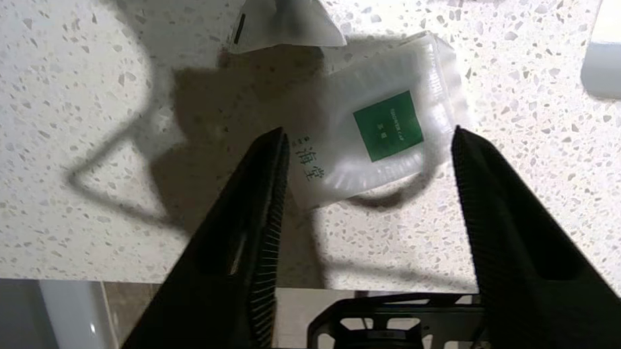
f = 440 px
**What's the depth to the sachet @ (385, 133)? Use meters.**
0.213 m.

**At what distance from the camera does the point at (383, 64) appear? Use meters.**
0.197 m.

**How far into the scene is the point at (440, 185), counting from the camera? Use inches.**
9.2 in.

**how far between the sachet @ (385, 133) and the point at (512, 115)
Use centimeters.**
6.5 cm.

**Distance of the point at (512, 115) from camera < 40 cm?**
Yes.

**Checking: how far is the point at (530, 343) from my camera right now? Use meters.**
0.073 m.

